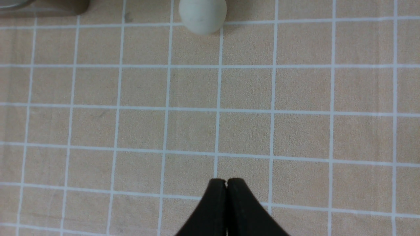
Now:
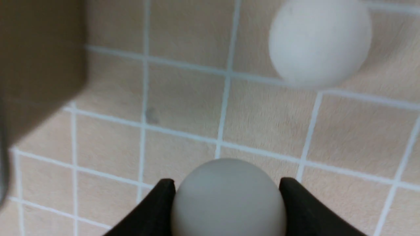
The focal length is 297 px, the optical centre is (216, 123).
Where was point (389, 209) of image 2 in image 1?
[274, 43]
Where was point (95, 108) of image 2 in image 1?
[92, 20]
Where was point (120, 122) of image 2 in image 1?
[108, 26]
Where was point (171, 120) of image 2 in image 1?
[140, 17]
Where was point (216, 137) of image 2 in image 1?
[168, 22]
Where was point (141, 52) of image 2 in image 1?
out of view
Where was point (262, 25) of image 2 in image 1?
out of view
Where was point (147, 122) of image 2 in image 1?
[125, 22]
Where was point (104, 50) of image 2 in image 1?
out of view
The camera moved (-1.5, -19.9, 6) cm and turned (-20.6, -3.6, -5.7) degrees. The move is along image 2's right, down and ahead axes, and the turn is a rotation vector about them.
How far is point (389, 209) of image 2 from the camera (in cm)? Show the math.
Same point in image 1: (274, 43)
Lens distortion: small
Corrected for the turn = (274, 43) rotated by (20.6, 3.6, 5.7) degrees = (322, -84)
Parallax in y = -84 - 209 = -293 px
Pixels from centre = -84 - 123 = -207 px
Depth = (focal length · move down - pixels from centre · move ahead) / parallax = (297 · (-19.9) - (-207) · 6) / (-293) = (-5910.3 - (-1242)) / (-293) = -4668.3 / (-293) = 15.9 cm
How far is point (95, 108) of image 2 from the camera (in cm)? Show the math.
Same point in image 1: (92, 20)
Lens distortion: small
Corrected for the turn = (92, 20) rotated by (20.6, 3.6, 5.7) degrees = (107, -133)
Parallax in y = -133 - 108 = -241 px
Pixels from centre = -133 - 123 = -256 px
Depth = (focal length · move down - pixels from centre · move ahead) / parallax = (297 · (-19.9) - (-256) · 6) / (-241) = (-5910.3 - (-1536)) / (-241) = -4374.3 / (-241) = 18.2 cm
